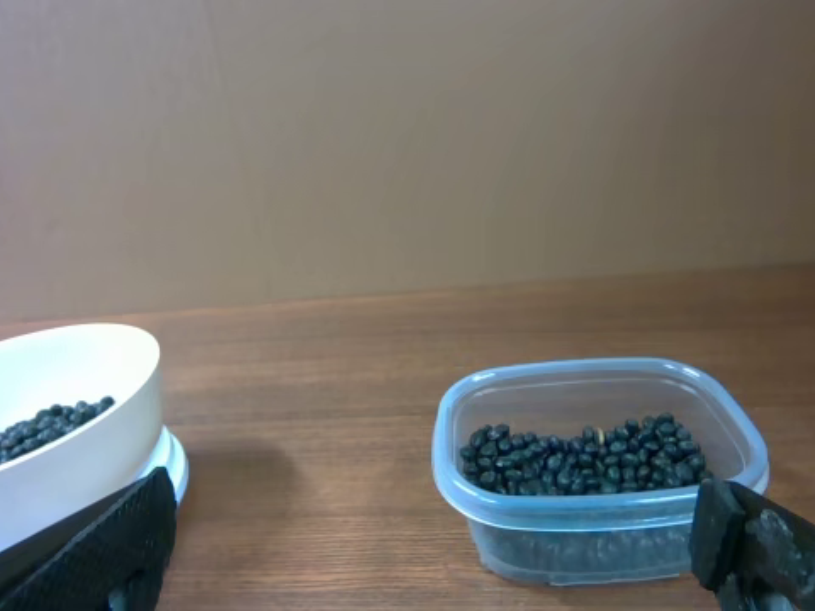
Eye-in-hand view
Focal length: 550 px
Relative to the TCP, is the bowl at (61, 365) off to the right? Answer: no
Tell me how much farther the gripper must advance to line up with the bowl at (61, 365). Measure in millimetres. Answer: 259
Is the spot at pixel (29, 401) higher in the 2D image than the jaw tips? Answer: yes
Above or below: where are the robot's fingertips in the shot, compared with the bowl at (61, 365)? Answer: below
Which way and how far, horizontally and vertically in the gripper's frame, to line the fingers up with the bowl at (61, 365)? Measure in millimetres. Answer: 271 left and 128 down
